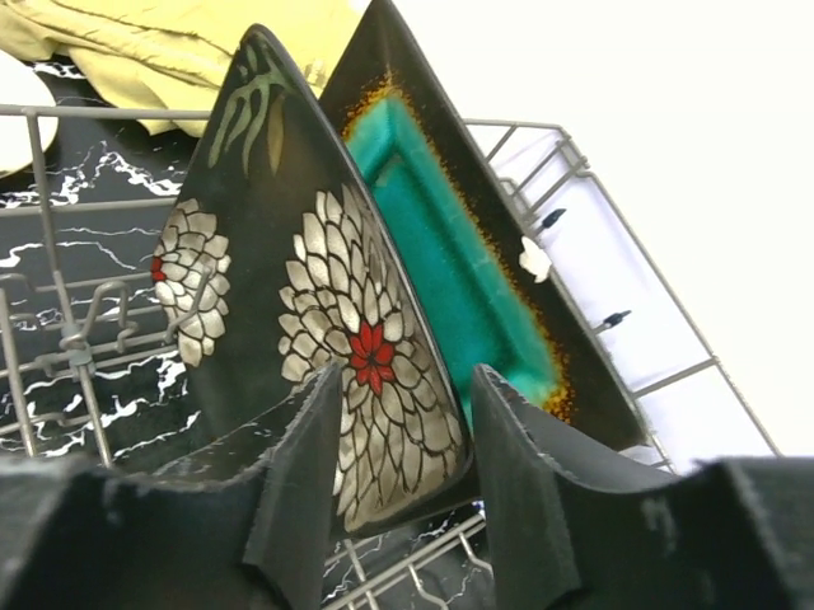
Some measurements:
Is the rack near column 538, row 183 right or left of the gripper's fingertips from this viewpoint?
Answer: Right.
In the picture, would the rack near column 538, row 183 be moved right or left to get to the dark floral plate near column 281, row 280?
Answer: Left.
fingertips short of the dark floral plate near column 281, row 280 after moving the gripper 4 cm forward? (Y/N)
Answer: Y.
Does sliding the rack near column 538, row 183 across to the dark floral plate near column 281, row 280 bring it closer to the camera or take it farther from the camera?
Answer: Closer.
Using the dark floral plate near column 281, row 280 as the anchor, which vertical direction in the image is the rack near column 538, row 183? Answer up or down.
Answer: Up.
